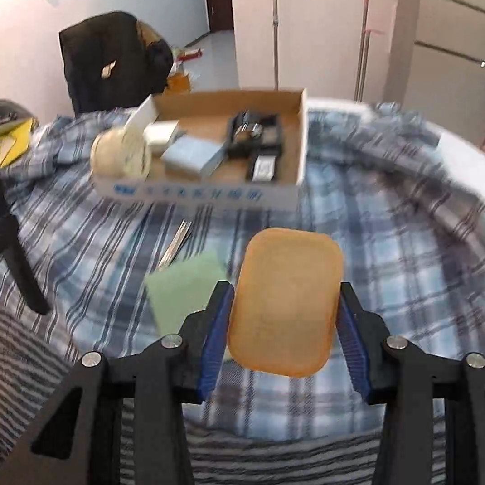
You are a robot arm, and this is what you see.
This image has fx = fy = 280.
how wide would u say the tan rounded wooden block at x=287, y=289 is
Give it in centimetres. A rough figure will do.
4 centimetres
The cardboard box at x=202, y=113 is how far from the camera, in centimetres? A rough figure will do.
39 centimetres
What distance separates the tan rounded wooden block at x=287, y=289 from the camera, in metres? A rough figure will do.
0.11 metres
